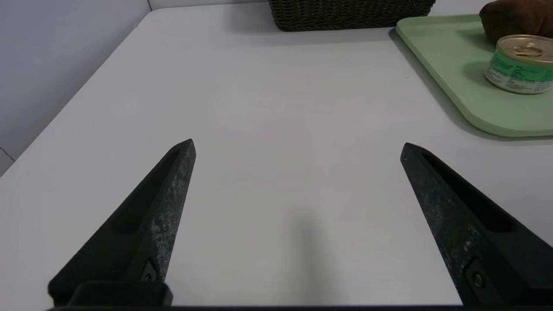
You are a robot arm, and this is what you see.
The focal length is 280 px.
* **deeper object, the spot at (503, 83) vs the spot at (465, 141):** the spot at (503, 83)
* **deeper object, the can at pixel (520, 64) vs the spot at (285, 230):** the can at pixel (520, 64)
* **deeper object, the spot at (311, 170) vs the spot at (248, 65):** the spot at (248, 65)
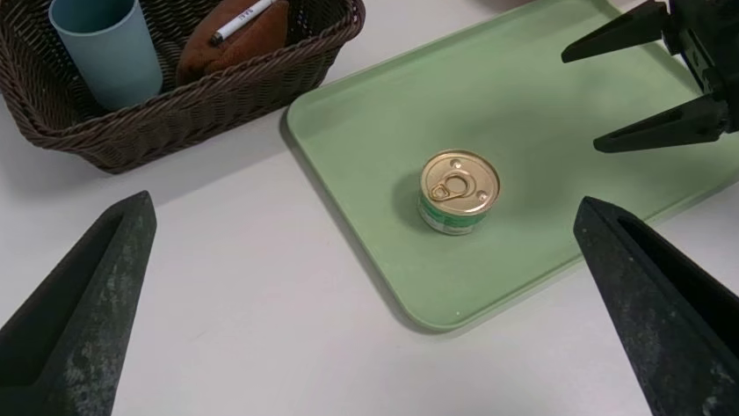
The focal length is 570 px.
* **deeper object, the spot at (20, 113) vs the spot at (546, 186):** the spot at (546, 186)
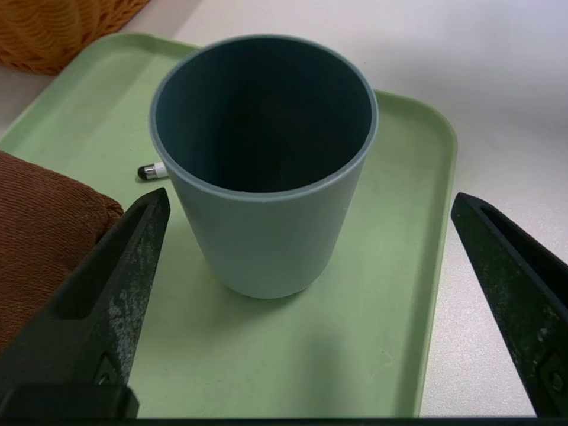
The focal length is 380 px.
* **deeper object, the spot at (84, 243) vs the spot at (306, 79):** the spot at (84, 243)
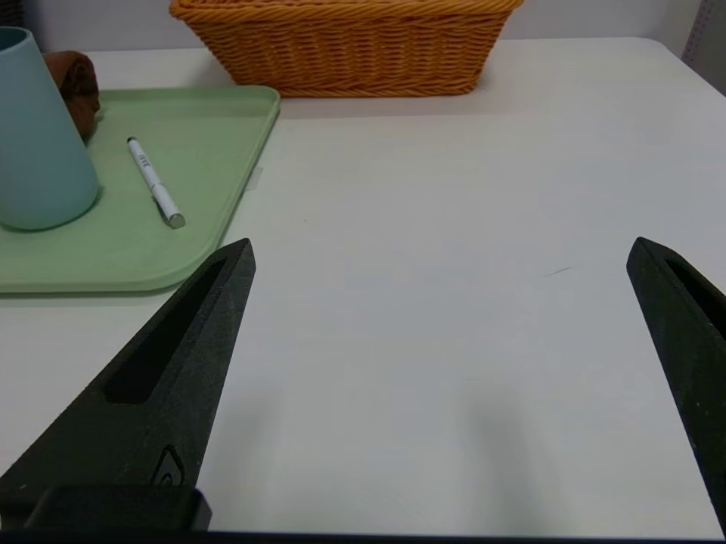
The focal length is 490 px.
* **deeper object, the pen at pixel (156, 182) vs the spot at (463, 370):** the pen at pixel (156, 182)
